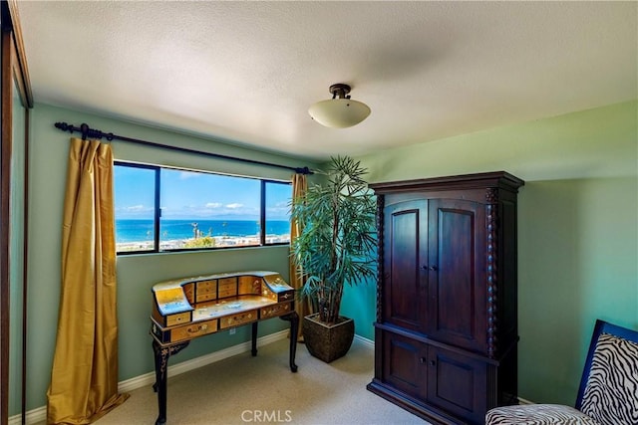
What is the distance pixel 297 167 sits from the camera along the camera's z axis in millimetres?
3838

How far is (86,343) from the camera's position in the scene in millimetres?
2195

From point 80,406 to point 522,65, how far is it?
3.63 metres

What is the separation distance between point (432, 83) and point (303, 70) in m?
0.78

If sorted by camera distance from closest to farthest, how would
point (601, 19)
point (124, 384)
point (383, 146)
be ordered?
point (601, 19)
point (124, 384)
point (383, 146)

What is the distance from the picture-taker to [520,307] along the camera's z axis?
2424 mm

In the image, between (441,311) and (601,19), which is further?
(441,311)

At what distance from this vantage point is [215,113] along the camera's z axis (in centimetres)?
231

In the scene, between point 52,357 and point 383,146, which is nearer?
point 52,357

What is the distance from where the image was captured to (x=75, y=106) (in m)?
2.20

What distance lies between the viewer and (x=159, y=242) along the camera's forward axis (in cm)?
278

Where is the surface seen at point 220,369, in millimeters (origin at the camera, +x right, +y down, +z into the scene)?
(-978, 1568, 2916)

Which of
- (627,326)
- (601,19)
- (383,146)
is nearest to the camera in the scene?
(601,19)

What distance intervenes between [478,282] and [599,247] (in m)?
0.89

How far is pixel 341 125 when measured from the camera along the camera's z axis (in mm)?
1771

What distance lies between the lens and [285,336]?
3.70m

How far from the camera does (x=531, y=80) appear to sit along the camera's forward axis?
5.61 ft

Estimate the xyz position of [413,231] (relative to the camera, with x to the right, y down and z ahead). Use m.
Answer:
(0.78, 0.16, 2.44)

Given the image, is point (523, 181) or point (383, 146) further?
point (383, 146)

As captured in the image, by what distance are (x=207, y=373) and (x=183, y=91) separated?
2.54 m

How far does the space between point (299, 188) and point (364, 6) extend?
269 cm

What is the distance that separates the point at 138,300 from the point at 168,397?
2.83 feet

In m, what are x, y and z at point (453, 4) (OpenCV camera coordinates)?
(0.51, -0.80, 1.12)
